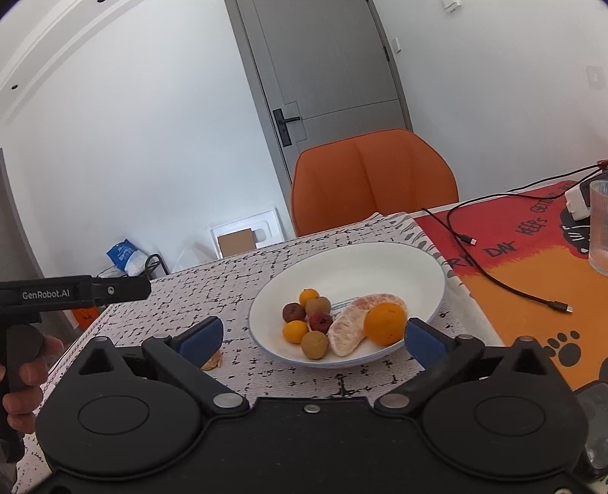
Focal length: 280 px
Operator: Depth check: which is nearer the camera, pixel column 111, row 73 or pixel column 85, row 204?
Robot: Pixel column 111, row 73.
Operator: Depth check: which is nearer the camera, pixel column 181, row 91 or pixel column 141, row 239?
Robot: Pixel column 181, row 91.
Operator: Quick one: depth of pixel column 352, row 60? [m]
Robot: 1.43 m.
